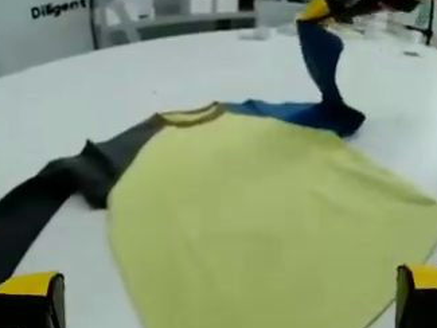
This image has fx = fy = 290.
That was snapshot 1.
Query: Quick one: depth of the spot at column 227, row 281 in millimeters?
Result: about 237 mm
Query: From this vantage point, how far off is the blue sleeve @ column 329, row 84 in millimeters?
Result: about 434 mm
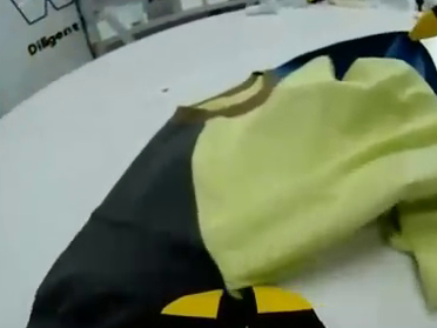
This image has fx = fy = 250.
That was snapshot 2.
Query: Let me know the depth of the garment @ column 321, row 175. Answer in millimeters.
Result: about 138 mm
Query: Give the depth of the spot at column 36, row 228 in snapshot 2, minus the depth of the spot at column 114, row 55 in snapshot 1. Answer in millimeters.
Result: -722 mm
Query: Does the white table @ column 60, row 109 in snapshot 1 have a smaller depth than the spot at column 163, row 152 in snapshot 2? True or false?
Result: false
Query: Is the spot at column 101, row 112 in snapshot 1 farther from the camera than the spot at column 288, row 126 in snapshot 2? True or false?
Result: true
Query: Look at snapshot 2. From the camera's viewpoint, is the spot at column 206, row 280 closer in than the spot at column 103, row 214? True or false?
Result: true
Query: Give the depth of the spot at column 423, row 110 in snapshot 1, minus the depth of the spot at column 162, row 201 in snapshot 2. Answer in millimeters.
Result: 363 mm
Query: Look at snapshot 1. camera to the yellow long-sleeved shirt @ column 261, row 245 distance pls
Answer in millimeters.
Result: about 269 mm
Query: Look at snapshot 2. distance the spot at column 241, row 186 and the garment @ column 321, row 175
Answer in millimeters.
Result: about 51 mm
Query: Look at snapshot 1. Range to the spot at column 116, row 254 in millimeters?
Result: about 259 mm
